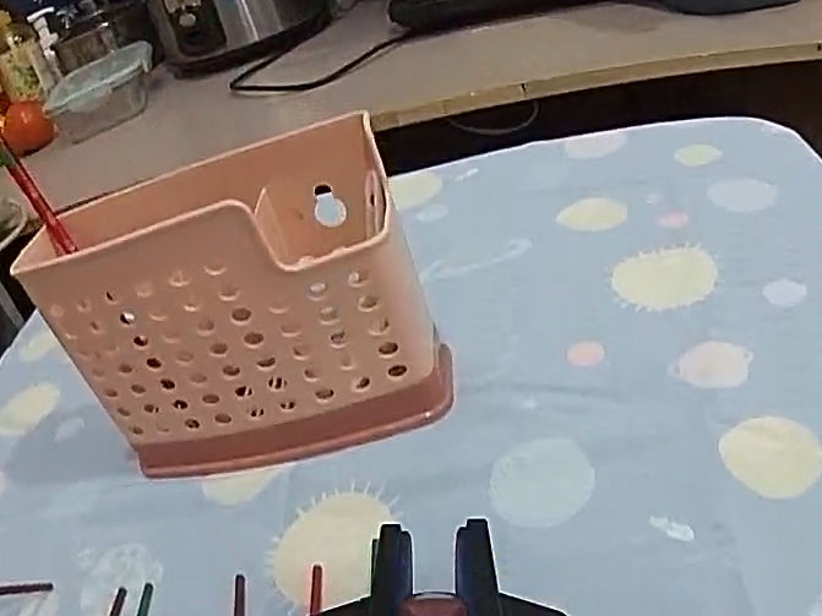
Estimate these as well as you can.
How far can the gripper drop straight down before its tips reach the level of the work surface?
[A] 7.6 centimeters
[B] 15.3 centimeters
[B]
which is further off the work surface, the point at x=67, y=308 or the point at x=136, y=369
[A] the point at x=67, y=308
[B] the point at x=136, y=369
[A]
